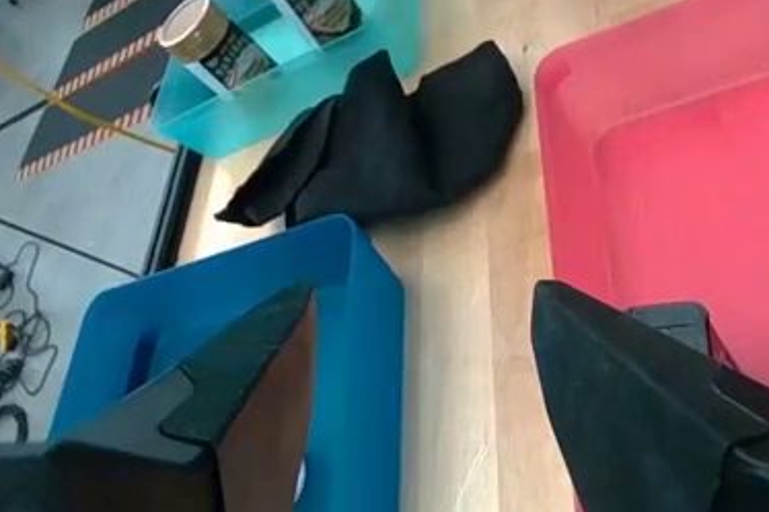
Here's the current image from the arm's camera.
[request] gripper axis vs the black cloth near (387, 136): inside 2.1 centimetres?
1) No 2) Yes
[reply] 1)
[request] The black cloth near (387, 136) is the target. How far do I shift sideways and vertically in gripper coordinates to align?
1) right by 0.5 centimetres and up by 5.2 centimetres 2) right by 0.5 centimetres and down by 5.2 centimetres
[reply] 2)
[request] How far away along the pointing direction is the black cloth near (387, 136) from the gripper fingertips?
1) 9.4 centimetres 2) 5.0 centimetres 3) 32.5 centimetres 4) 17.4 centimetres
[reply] 3)
